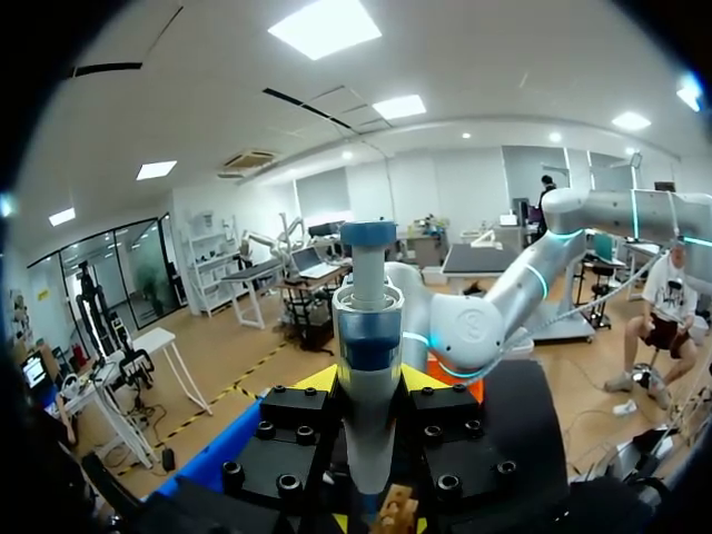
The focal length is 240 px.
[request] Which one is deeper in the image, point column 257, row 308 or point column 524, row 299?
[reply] Point column 257, row 308
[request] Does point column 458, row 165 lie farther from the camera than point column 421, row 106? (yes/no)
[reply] Yes
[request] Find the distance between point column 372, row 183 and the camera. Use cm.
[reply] 523 centimeters
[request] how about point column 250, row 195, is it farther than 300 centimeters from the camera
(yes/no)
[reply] Yes
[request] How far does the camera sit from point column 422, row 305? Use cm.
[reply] 31 centimeters
